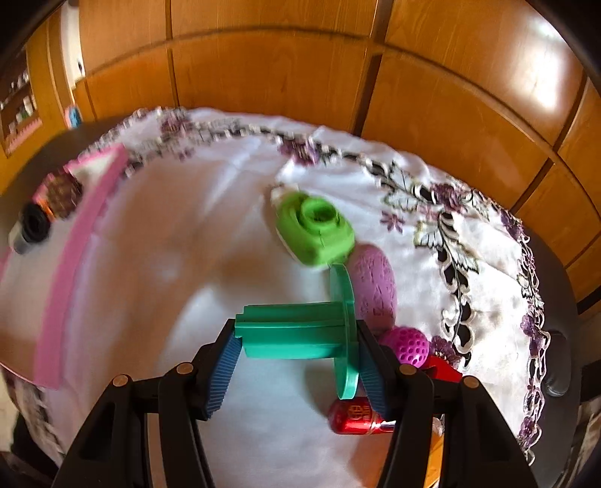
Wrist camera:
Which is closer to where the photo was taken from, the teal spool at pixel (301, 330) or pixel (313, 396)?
teal spool at pixel (301, 330)

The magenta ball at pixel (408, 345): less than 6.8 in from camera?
Yes.

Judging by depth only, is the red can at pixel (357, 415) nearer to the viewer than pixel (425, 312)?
Yes.

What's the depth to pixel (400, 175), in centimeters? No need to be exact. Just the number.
26

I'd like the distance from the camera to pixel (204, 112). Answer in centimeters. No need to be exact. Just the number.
33

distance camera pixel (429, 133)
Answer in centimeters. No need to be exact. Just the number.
29

